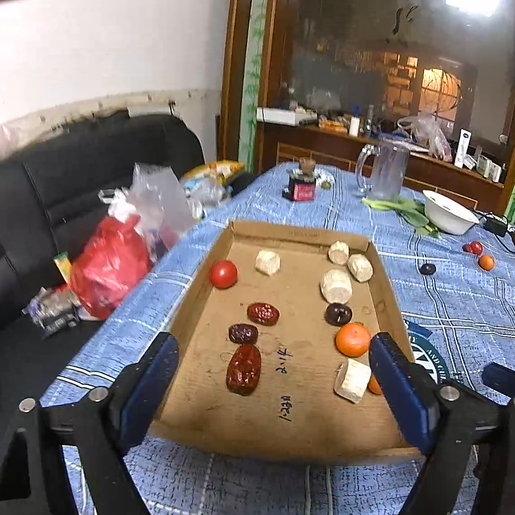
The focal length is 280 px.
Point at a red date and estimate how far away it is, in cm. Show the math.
Location: (243, 370)
Opposite edges: (228, 365), (260, 373)
Apparent size = √((260 − 228)² + (373 − 365)²) = 33 px
Physical size ≈ 2.6 cm
Distance from the camera = focal length × physical size / apparent size = 280 × 2.6 / 33 = 22.1 cm
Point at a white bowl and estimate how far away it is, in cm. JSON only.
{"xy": [453, 218], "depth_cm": 49.1}
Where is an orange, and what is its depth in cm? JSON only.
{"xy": [352, 339], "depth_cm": 24.1}
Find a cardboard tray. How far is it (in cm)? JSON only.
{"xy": [321, 427], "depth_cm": 18.8}
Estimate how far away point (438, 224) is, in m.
0.526
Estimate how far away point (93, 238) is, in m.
0.592
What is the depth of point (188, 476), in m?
0.137
